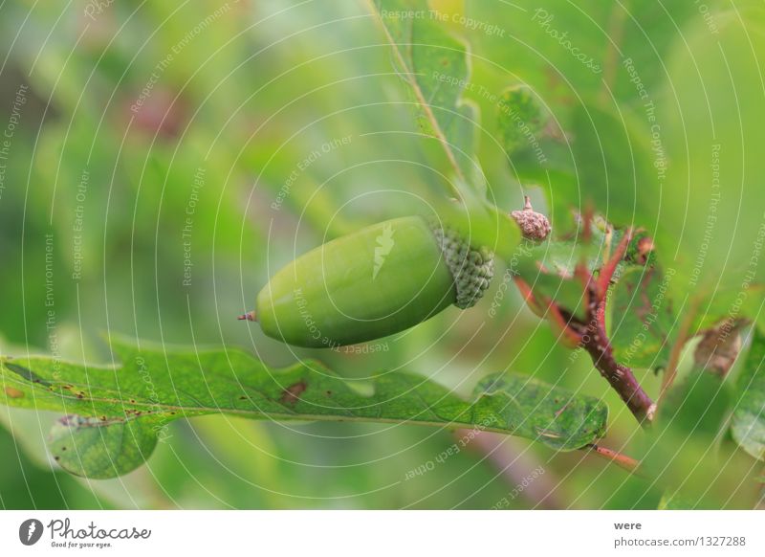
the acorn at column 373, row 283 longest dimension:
1.2 inches
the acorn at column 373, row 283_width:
0.5 inches
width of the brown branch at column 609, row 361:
0.1 inches
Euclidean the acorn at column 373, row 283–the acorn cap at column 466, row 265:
0.5 inches
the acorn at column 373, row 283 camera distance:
5.8 inches
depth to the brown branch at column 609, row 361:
6.4 inches
